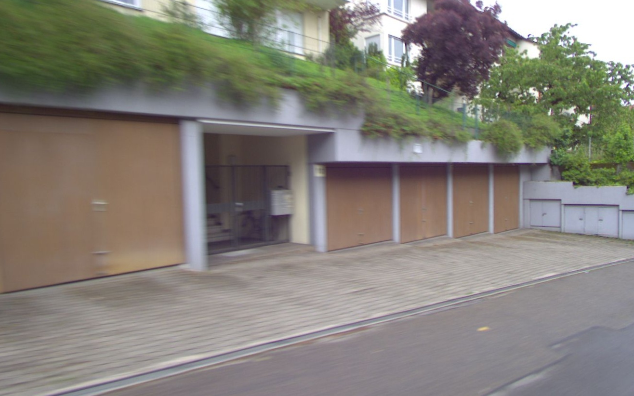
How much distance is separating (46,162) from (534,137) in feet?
53.6

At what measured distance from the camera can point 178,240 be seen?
819cm

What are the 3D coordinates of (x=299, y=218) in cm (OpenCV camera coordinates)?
(-41, 49, 1164)

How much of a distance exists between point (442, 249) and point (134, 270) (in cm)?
759

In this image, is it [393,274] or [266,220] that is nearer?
[393,274]

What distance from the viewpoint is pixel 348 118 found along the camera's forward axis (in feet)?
34.9

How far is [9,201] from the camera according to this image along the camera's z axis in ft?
21.5

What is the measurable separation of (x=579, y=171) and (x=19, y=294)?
18777mm

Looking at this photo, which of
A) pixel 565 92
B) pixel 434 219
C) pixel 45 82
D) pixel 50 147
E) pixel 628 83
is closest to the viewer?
pixel 45 82

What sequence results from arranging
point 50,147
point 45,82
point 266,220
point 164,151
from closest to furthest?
point 45,82
point 50,147
point 164,151
point 266,220

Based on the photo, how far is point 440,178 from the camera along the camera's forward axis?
1510 centimetres

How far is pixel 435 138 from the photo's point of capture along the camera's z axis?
13250 millimetres

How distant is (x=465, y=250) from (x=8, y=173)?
9910mm

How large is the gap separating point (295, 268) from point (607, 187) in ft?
48.1

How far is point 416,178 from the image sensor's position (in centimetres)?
1406

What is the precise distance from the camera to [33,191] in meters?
6.75

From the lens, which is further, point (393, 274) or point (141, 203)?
point (393, 274)

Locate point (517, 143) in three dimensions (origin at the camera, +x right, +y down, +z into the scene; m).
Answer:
(6.74, -1.76, 15.65)

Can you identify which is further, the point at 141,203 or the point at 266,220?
the point at 266,220

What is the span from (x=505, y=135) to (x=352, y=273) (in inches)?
384

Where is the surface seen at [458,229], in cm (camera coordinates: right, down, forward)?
(480, 102, 1586)

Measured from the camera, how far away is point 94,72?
6.79 metres

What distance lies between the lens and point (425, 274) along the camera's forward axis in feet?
27.9
